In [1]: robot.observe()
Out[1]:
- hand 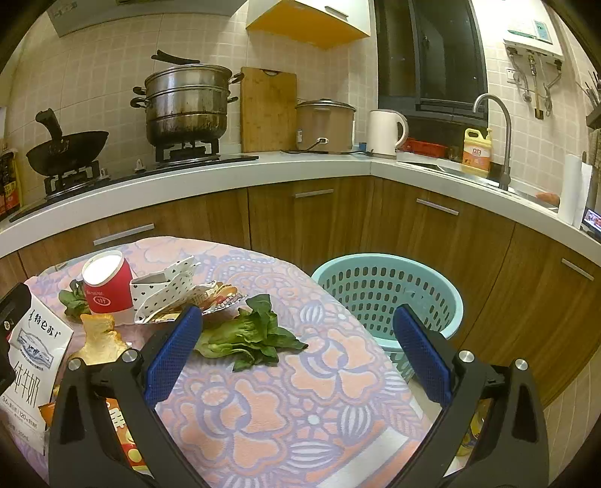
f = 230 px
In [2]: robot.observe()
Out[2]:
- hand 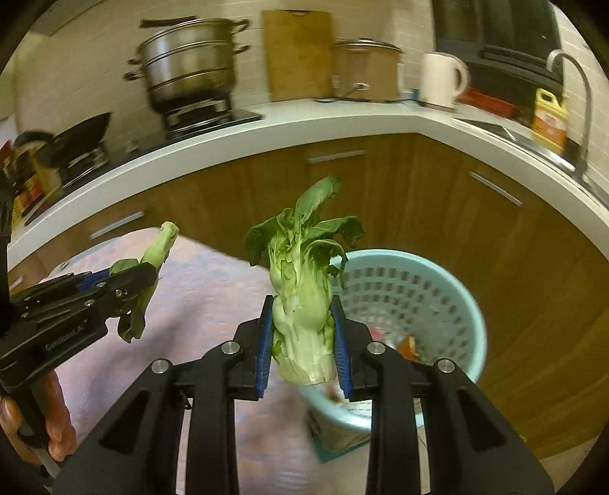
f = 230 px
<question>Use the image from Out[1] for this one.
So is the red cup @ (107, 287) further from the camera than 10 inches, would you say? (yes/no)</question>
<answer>no</answer>
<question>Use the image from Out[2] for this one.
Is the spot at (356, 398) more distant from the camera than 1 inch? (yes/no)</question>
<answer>yes</answer>
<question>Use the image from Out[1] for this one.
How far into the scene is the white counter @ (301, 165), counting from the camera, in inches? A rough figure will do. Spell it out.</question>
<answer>twenty-two inches</answer>
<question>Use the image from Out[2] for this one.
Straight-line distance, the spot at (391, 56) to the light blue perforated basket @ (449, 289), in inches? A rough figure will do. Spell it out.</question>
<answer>twenty-nine inches</answer>
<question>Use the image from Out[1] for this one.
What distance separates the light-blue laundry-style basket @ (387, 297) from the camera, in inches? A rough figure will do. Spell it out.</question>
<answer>nineteen inches</answer>
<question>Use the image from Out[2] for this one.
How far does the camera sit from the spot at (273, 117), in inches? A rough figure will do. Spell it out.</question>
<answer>eighteen inches</answer>
